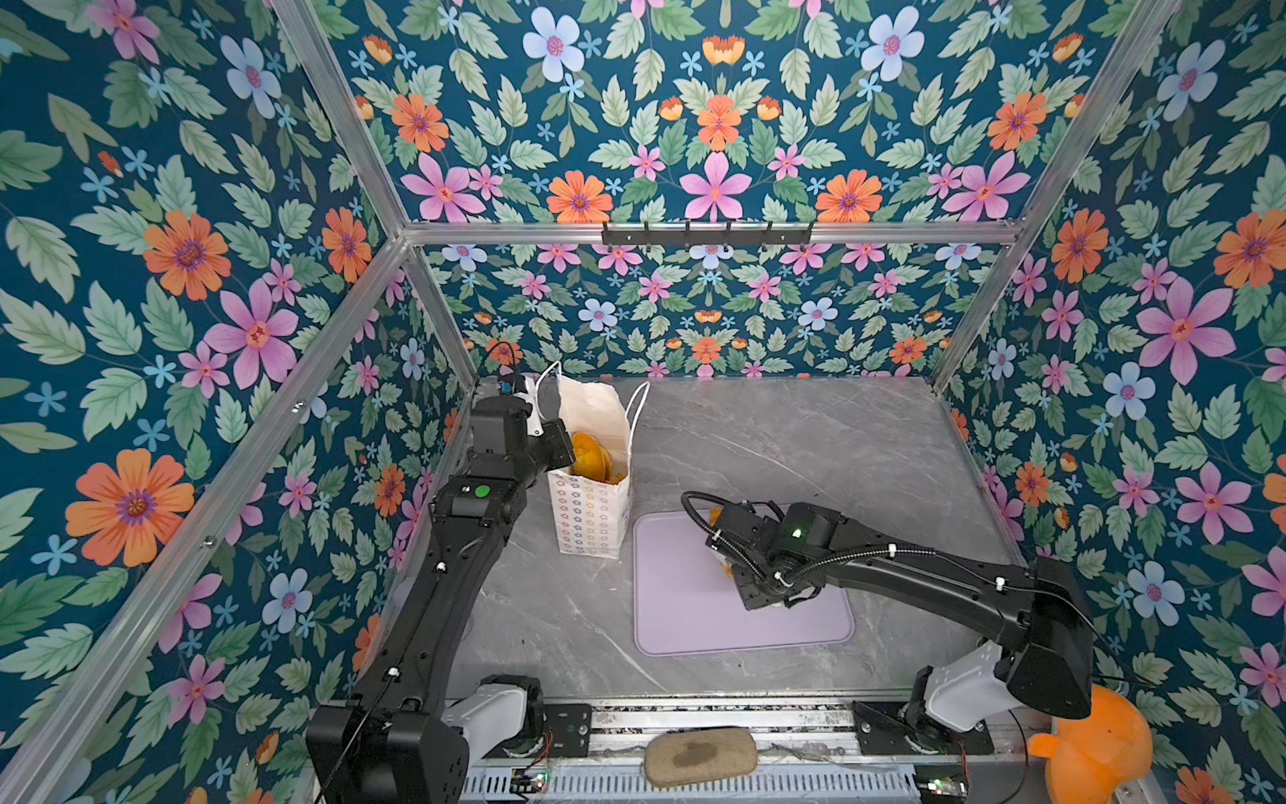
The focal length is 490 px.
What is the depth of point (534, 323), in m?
1.14
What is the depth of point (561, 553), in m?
0.94
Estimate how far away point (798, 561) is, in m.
0.53
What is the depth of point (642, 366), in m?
1.25
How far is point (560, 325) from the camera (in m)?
1.14
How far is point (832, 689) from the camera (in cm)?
80.9
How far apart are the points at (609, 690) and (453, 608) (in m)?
0.43
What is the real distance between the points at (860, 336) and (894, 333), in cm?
7.9
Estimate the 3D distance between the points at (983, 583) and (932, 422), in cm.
78.9
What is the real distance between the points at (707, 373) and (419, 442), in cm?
68.9
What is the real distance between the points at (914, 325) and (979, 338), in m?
0.14
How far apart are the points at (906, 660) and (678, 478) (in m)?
0.53
